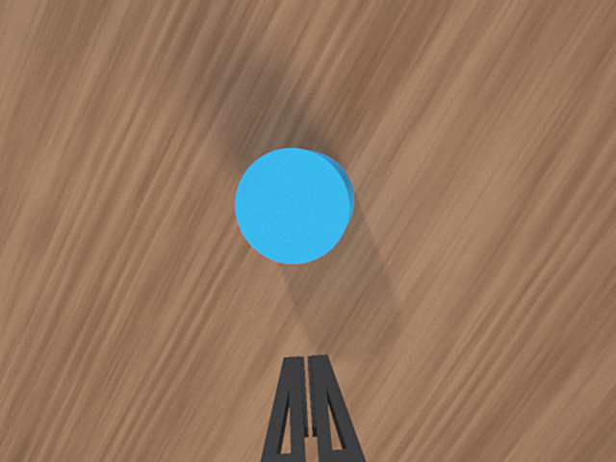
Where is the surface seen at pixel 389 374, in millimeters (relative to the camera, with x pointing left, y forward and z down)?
(-38, 216, 67)

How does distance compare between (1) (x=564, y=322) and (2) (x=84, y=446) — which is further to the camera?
(2) (x=84, y=446)

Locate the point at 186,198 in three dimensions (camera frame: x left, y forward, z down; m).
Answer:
(0.057, 0.218, -0.015)

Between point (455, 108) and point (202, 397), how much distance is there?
0.180 metres

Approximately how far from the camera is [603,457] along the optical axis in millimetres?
207

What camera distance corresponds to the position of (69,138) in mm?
223

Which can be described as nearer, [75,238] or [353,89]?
[353,89]

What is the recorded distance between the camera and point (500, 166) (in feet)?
0.644

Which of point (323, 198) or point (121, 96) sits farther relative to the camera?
point (121, 96)

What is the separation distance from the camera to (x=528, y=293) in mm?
202

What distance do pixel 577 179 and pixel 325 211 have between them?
107 mm

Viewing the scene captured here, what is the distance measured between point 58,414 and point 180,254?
0.370 feet

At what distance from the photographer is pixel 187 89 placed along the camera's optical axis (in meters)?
0.211

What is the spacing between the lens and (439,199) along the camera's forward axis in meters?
0.202

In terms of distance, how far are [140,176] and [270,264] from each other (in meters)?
0.074

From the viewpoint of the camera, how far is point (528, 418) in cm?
20.9

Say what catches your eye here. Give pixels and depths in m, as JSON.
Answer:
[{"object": "cylinder", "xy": [294, 205], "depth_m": 0.174}]

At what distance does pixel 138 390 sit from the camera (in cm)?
23.6
